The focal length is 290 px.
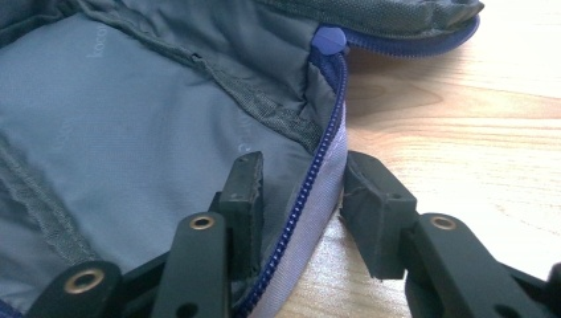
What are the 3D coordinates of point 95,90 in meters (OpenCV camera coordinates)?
(-0.092, -0.034, 0.143)

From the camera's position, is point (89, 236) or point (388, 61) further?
point (388, 61)

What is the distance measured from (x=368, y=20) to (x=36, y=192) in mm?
135

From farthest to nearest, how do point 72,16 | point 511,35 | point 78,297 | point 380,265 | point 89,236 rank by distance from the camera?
point 72,16 > point 511,35 > point 89,236 > point 380,265 > point 78,297

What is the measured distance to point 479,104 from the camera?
0.131 meters

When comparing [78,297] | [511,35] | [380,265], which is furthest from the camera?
[511,35]

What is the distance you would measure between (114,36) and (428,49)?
0.166 m

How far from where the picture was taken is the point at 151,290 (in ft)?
0.204

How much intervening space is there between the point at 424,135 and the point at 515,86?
5.2cm

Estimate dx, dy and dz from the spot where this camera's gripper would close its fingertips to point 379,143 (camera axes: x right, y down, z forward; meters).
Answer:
(0.035, -0.013, 0.015)

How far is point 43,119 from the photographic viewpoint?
13.1 centimetres

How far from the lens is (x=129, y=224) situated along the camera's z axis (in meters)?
0.096

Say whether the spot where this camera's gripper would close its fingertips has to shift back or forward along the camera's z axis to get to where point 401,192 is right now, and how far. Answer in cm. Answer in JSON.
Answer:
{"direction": "back", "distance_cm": 4.1}

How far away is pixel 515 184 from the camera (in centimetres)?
11.2

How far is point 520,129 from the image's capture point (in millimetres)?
123

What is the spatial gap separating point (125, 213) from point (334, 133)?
2.95 inches

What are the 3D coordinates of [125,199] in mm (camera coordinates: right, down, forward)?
(-55, 14, 101)

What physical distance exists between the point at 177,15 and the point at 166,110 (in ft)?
0.178

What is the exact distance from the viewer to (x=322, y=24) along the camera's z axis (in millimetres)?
97

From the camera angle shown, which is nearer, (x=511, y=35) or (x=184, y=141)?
(x=184, y=141)

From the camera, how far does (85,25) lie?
0.571 ft

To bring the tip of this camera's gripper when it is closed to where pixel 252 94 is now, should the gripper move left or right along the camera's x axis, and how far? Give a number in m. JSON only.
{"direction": "left", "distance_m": 0.021}

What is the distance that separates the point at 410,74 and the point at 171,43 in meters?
0.125

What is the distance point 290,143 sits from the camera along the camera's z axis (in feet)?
0.348

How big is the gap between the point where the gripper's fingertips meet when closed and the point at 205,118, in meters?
0.048

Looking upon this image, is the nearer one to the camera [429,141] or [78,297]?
[78,297]

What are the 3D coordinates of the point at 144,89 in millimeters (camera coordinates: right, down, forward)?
(-66, -34, 140)
